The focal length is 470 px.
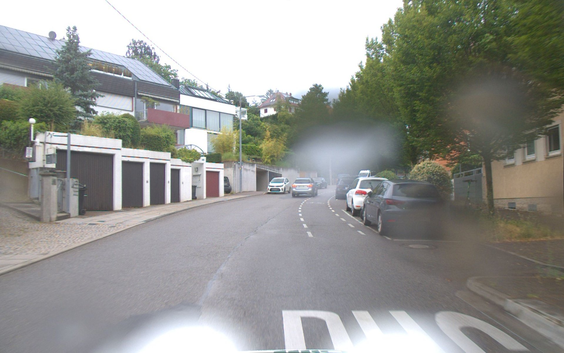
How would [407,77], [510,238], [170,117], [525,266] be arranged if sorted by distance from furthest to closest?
[170,117], [407,77], [510,238], [525,266]

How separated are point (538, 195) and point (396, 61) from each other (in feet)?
26.6

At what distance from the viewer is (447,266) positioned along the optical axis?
329 inches

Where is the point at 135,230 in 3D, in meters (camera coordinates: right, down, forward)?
(-4.14, 1.49, 13.00)

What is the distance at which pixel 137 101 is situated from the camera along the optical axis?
135 ft

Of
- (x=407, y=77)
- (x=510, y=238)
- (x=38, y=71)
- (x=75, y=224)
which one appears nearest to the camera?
(x=510, y=238)

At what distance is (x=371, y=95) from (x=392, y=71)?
876 centimetres

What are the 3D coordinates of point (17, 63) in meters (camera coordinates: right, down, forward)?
(-19.28, -7.50, 34.02)

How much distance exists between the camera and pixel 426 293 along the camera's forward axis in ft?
20.9

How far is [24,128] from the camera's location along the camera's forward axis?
701 inches

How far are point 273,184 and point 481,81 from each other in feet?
109

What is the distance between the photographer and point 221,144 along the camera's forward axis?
47.9 m

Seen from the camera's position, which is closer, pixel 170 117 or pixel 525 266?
pixel 525 266

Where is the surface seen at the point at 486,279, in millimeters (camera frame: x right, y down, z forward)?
(2775, 1403, 6605)

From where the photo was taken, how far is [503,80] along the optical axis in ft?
38.0

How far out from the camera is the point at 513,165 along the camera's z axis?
19.2m

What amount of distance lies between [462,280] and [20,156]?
56.8 feet

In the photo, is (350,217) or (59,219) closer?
(59,219)

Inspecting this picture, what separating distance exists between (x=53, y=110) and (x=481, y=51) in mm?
15810

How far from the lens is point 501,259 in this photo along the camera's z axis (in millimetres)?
9166

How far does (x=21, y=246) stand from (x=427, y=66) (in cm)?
1039

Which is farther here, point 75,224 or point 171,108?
point 171,108

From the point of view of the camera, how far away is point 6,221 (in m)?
13.9
